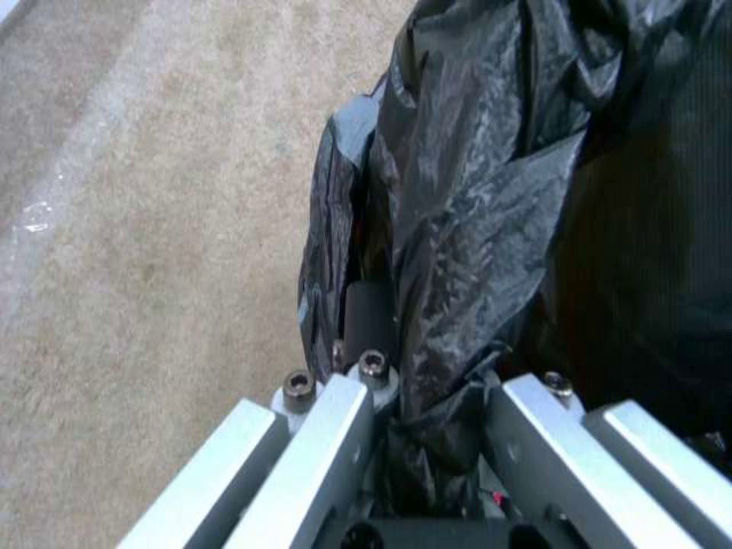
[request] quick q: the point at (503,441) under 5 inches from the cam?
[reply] Yes
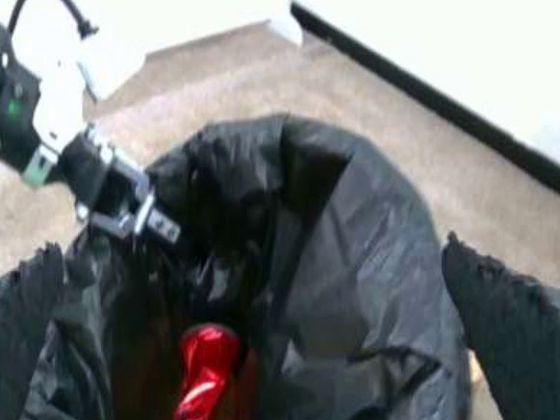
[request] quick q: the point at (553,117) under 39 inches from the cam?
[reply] No
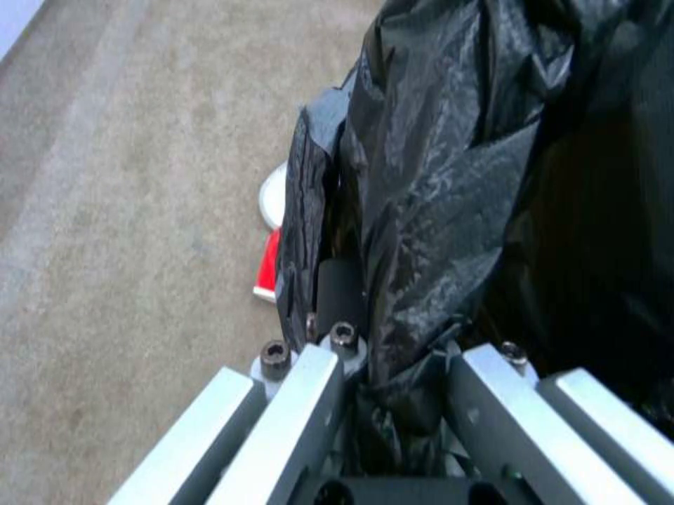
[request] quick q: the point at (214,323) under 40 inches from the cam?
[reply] Yes
